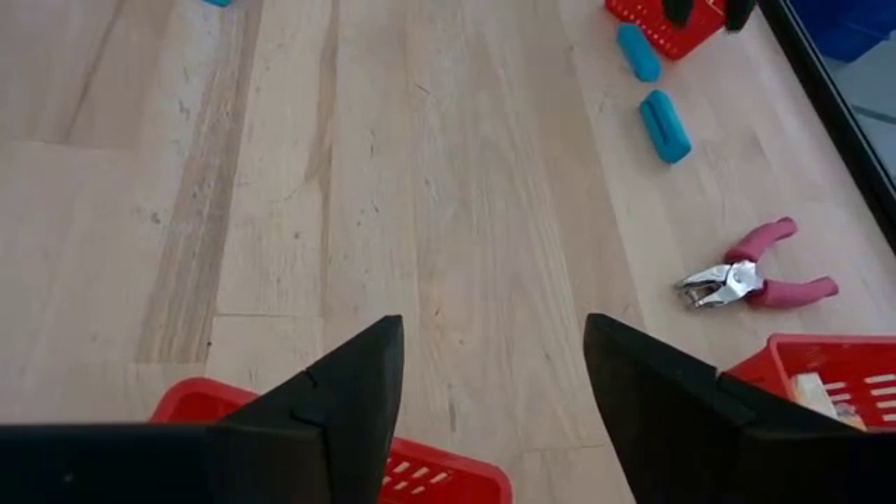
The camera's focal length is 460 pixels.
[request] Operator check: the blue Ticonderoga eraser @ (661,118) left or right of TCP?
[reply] I'm going with right.
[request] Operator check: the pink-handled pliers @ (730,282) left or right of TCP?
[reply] I'm going with right.
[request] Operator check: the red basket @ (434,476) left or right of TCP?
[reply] I'm going with left.
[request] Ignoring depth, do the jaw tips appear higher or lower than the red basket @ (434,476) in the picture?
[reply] In the picture, the jaw tips appear higher than the red basket @ (434,476).
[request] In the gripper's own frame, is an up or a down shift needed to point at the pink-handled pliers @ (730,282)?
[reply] Move down.
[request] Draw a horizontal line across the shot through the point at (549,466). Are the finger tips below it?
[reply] No.
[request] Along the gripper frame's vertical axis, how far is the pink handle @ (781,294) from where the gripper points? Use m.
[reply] The gripper should go 0.075 m down.
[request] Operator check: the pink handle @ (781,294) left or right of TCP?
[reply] I'm going with right.
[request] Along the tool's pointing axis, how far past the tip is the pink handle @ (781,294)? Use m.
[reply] About 0.175 m.
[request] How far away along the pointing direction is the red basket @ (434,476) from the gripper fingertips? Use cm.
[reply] Roughly 2.3 cm ahead of the tips.
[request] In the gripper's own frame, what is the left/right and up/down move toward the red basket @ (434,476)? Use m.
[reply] Move the gripper 0.016 m left and 0.071 m down.
